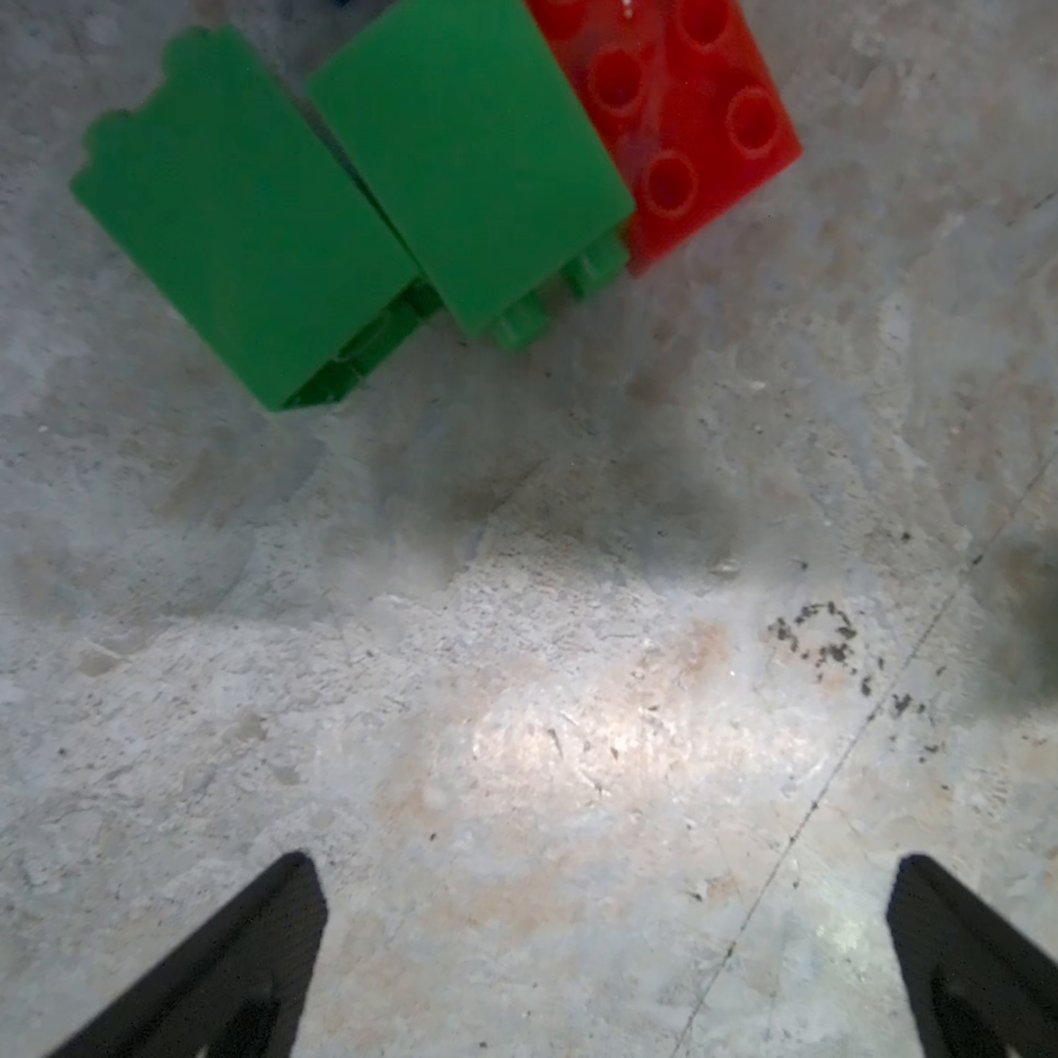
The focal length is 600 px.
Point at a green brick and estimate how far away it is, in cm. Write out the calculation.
Pixel: (211, 180)
Endpoints: (167, 298), (330, 153)
Apparent size = sqrt((330 - 167)**2 + (298 - 153)**2) = 218 px
Actual size ~ 3.1 cm
Depth = focal length * actual size / apparent size = 600 * 3.1 / 218 = 8.5 cm
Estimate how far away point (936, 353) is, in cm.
13.1
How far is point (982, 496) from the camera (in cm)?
13.9
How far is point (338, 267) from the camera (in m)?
0.090
